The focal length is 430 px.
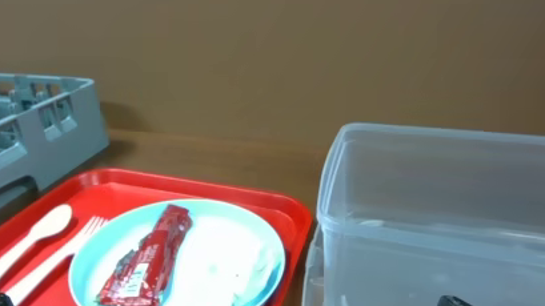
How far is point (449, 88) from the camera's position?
56.4cm

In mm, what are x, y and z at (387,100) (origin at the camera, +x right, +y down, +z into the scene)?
(148, -69, 587)

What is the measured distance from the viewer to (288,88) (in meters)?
0.61

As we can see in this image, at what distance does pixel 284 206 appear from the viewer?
46.7cm

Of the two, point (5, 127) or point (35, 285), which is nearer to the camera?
point (35, 285)

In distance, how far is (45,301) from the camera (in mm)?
339

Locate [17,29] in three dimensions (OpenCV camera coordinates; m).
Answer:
(-0.421, -0.205, 0.671)

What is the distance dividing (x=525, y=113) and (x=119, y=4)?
1.833ft

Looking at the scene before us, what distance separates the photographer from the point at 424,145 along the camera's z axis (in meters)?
0.41

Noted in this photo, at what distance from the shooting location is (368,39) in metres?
0.56

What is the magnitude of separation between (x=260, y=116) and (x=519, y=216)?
0.34m

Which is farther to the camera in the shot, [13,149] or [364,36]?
[364,36]

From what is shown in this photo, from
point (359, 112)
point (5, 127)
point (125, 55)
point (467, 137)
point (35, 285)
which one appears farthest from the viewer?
point (125, 55)

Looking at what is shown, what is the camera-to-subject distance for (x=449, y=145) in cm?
41.1

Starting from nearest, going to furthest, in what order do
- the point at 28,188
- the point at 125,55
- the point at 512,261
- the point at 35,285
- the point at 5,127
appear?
the point at 512,261
the point at 35,285
the point at 5,127
the point at 28,188
the point at 125,55

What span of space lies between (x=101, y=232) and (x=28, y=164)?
0.549 feet

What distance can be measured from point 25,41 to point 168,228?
0.49 metres

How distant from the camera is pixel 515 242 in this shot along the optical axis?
42.3 cm

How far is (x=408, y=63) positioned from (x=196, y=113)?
30.6cm

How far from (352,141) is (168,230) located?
0.634 ft

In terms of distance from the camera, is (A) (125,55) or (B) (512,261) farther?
(A) (125,55)

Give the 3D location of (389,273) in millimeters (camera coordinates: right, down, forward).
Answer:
(73, 76, 282)

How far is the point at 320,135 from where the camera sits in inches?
24.69
